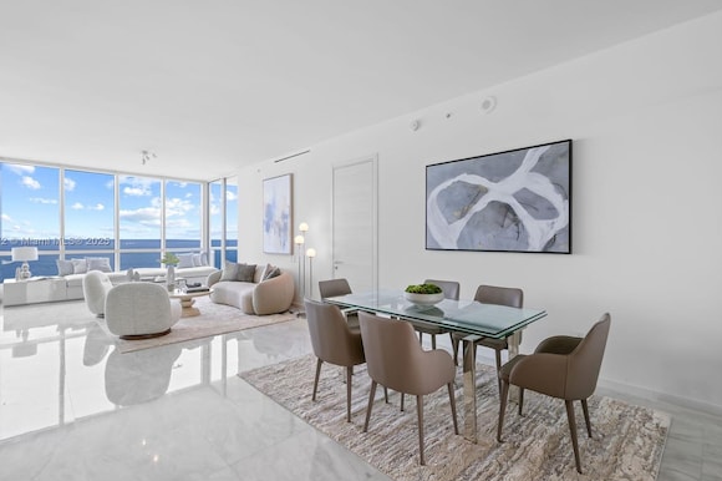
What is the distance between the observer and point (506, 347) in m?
2.76

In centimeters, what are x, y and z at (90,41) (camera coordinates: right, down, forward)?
(-216, -158, 273)

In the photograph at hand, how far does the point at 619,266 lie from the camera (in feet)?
9.66

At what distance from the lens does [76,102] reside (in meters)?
3.96

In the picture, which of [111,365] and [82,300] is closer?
[111,365]

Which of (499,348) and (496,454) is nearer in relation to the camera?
(496,454)

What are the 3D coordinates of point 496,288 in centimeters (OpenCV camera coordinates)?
(120, 43, 319)

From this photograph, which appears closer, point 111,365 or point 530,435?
point 530,435

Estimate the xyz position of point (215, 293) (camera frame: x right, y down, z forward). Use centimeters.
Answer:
(-269, 98, 639)

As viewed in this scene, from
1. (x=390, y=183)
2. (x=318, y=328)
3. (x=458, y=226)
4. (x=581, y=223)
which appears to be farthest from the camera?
(x=390, y=183)

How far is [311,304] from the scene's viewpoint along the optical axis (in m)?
2.61

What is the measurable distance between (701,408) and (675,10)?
9.15 feet

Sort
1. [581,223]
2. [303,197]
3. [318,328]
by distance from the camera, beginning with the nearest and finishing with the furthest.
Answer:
[318,328]
[581,223]
[303,197]

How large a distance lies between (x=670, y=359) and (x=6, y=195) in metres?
10.9

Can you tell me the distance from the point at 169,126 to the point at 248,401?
4005 mm

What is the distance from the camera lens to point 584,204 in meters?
3.10

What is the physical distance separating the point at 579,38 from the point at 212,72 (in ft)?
10.3

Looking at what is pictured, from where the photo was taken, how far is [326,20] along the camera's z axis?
253cm

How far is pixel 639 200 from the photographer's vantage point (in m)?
2.85

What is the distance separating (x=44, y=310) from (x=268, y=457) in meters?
6.13

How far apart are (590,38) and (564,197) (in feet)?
4.09

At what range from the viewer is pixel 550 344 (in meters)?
2.45

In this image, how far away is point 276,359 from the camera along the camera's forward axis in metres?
3.64
